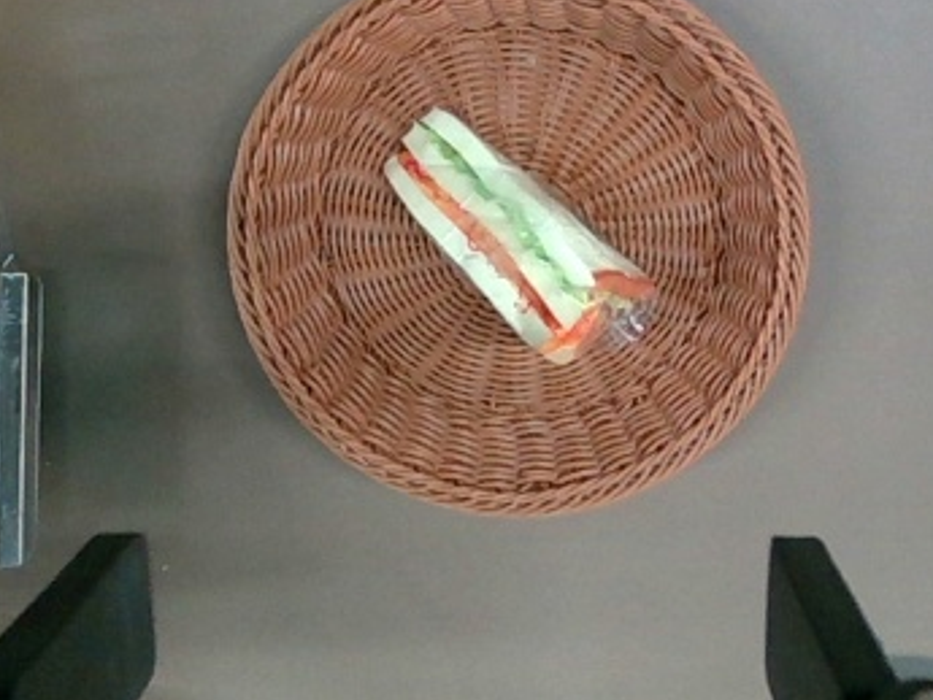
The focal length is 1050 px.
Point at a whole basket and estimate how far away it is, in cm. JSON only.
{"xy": [601, 82], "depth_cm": 55.0}
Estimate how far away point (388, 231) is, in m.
0.57
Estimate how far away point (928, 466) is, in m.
0.61
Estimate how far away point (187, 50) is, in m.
0.56
